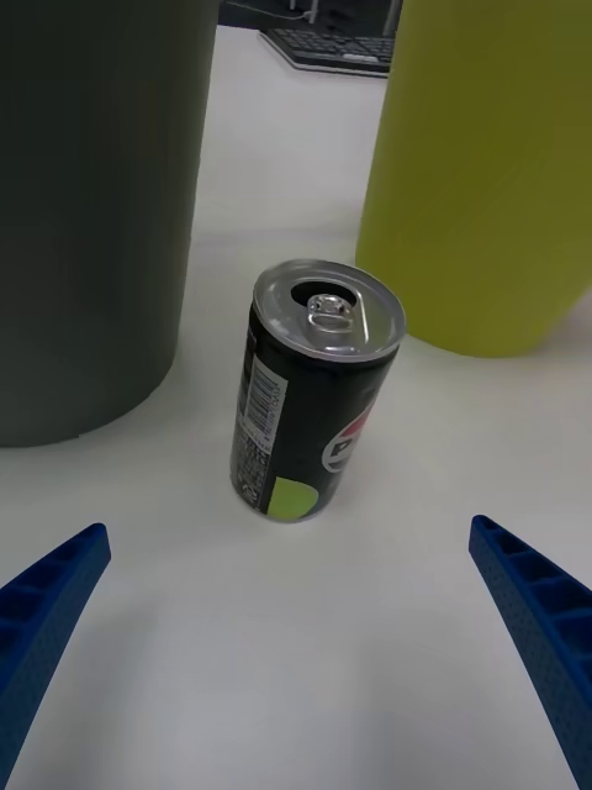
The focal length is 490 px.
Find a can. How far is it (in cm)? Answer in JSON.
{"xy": [321, 396], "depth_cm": 15.6}
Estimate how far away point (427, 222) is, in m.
0.277
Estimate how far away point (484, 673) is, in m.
0.189
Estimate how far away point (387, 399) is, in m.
0.283
